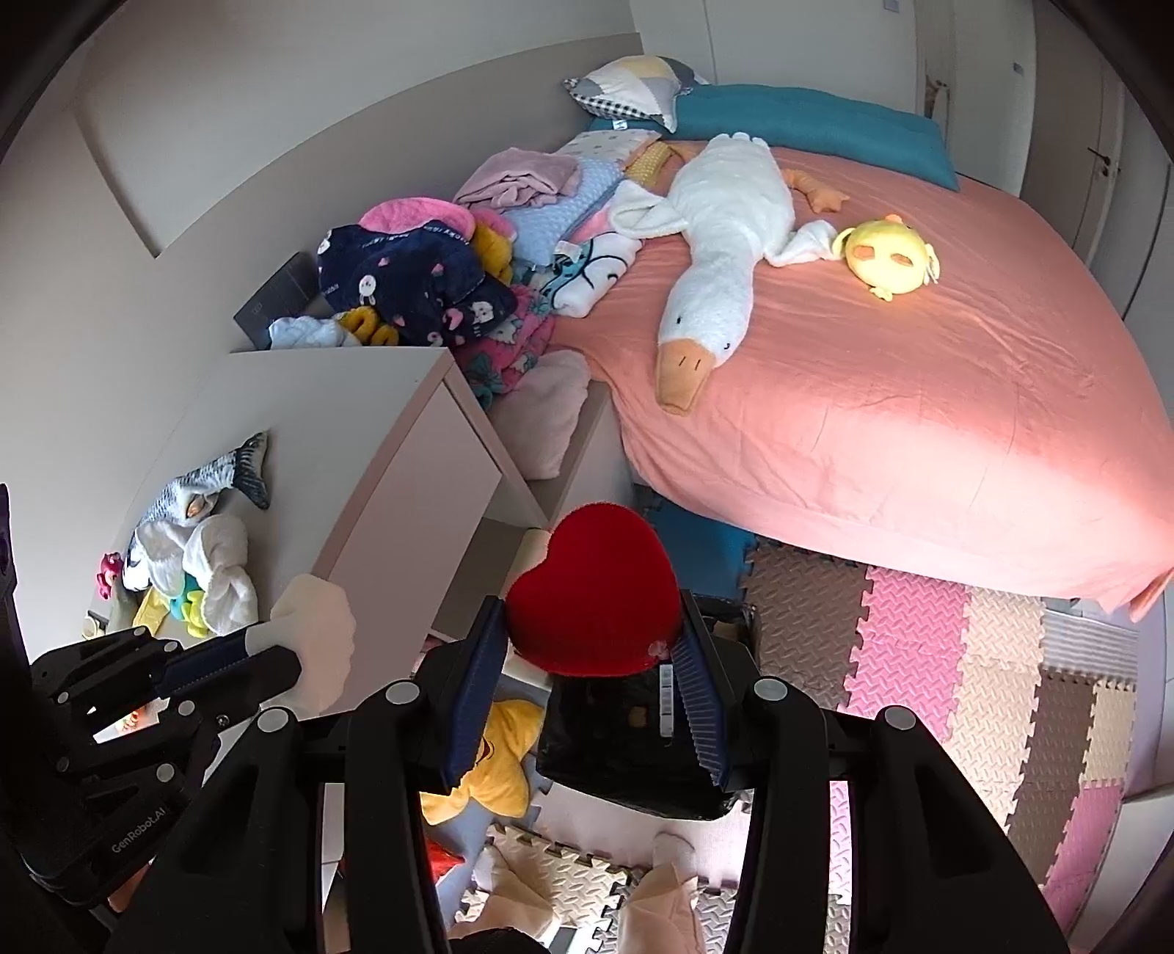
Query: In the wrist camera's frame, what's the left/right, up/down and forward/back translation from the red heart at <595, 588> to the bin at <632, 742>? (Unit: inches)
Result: right 3.4in, down 18.0in, forward 26.4in
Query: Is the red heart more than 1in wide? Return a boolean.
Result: true
